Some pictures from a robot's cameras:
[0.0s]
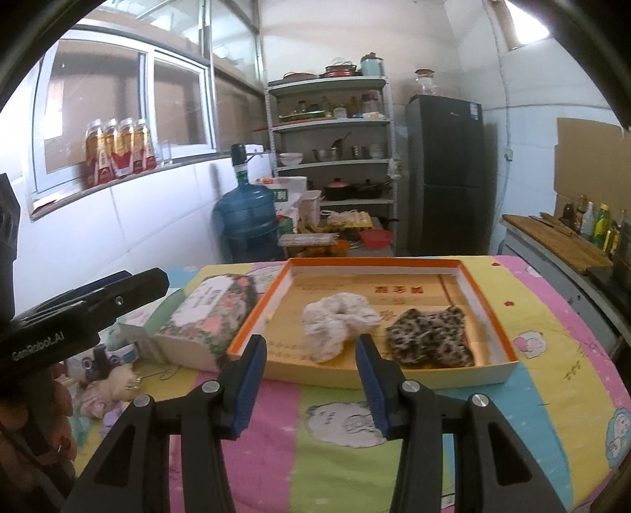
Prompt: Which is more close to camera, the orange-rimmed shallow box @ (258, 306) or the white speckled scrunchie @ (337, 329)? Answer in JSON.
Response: {"value": "white speckled scrunchie"}

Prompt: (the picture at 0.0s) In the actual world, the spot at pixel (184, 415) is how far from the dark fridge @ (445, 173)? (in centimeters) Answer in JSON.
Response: {"value_cm": 201.8}

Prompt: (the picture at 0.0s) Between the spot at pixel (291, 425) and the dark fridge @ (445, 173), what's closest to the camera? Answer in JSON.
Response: {"value": "spot at pixel (291, 425)"}

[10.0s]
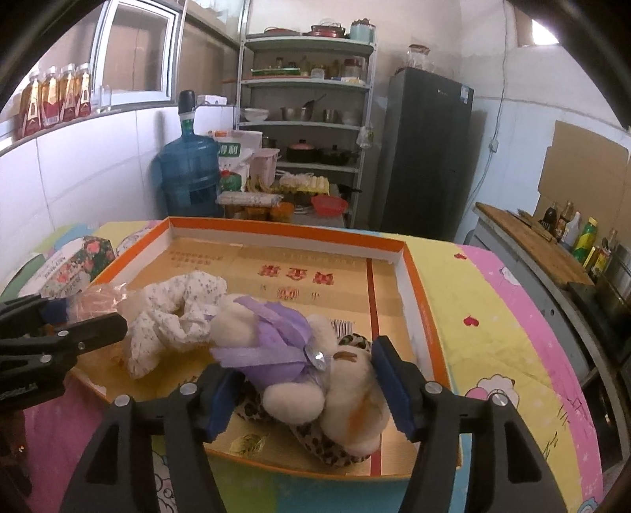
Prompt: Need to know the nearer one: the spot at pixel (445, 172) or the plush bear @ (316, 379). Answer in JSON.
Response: {"value": "plush bear @ (316, 379)"}

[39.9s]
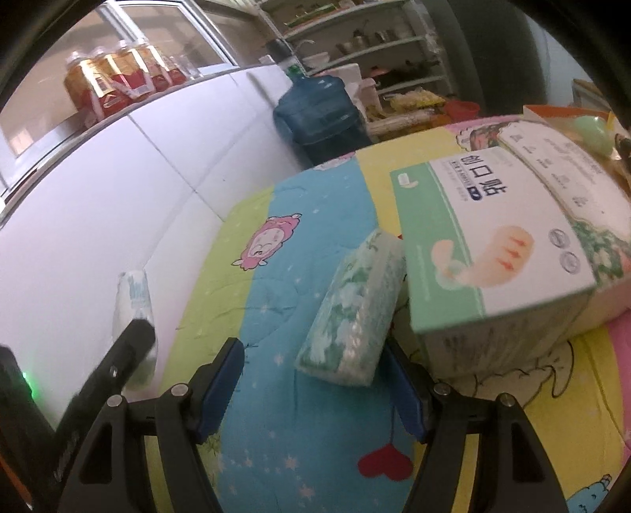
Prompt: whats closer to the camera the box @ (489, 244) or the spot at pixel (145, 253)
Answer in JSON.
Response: {"value": "box @ (489, 244)"}

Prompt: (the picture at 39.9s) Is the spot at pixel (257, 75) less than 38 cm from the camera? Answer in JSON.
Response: {"value": false}

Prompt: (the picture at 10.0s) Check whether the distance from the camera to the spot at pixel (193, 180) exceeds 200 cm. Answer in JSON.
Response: {"value": false}

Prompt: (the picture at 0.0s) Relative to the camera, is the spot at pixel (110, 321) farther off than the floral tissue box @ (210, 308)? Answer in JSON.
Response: {"value": false}

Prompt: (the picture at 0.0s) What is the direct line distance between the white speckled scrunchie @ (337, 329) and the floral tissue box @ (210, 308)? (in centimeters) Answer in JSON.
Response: {"value_cm": 14.8}

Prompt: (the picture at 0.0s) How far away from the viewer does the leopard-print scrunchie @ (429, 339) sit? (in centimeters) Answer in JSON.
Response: {"value_cm": 21.9}

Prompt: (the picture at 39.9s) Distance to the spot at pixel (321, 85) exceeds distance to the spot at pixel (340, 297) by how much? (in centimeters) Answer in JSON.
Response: {"value_cm": 51.8}

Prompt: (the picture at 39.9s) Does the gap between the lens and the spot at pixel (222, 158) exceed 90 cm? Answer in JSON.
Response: {"value": false}

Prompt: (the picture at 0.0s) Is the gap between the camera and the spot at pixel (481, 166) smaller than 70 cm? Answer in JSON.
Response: {"value": false}

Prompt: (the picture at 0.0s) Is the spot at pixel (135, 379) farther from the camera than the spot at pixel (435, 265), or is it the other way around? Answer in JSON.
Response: {"value": "spot at pixel (435, 265)"}

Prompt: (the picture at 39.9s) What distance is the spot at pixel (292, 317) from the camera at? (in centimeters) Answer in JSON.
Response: {"value_cm": 17.8}

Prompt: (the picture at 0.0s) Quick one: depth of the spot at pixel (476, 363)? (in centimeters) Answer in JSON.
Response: {"value_cm": 20.8}

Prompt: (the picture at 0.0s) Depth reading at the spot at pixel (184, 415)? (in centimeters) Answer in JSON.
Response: {"value_cm": 5.6}

